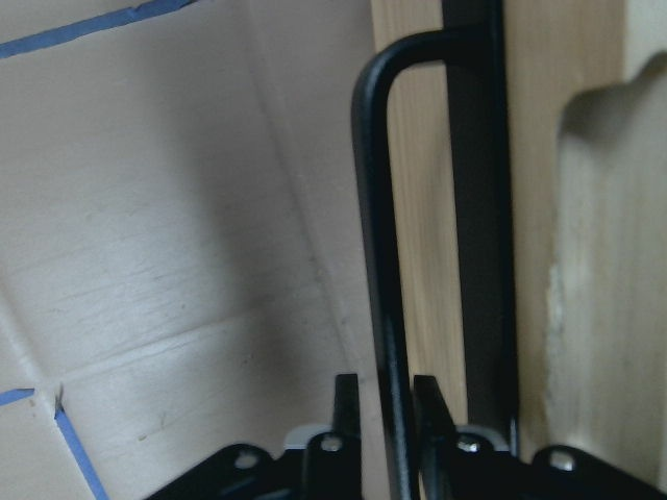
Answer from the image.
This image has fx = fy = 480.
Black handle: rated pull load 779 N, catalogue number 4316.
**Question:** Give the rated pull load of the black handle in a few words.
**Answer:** 779 N

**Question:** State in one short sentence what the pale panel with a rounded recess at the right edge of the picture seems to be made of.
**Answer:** It seems to be made of light-coloured wood.

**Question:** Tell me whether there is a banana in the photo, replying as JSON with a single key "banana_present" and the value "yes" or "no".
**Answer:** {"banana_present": "no"}

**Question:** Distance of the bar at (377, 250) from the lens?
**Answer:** 5.2 inches

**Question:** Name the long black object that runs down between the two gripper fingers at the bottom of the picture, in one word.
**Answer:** Handle

